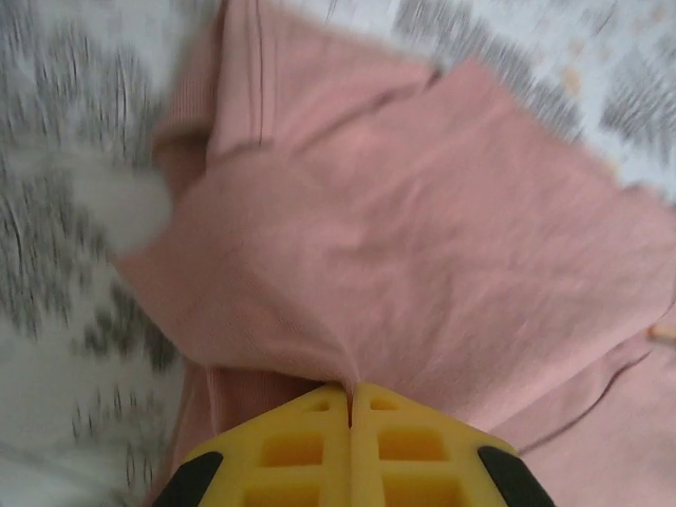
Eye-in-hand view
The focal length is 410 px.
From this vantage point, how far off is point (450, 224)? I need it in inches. About 7.1 in.
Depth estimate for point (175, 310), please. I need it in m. About 0.118 m.
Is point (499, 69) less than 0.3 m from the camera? Yep.
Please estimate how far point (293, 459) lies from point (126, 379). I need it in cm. About 7.2 cm.
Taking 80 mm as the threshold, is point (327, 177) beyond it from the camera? Yep.
